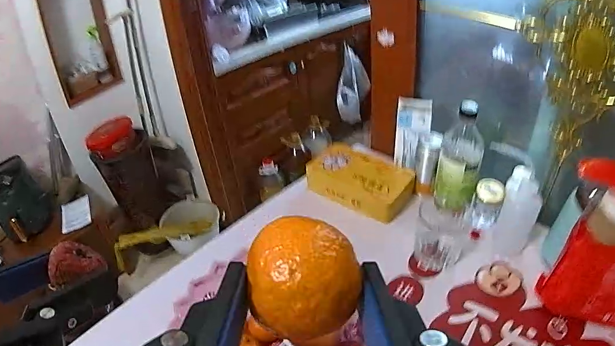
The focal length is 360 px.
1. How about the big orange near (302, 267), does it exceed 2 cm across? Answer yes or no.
yes
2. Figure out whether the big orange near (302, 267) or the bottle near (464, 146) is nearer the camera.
It looks like the big orange is nearer.
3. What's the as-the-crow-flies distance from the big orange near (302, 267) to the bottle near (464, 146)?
I get 49.7 cm.
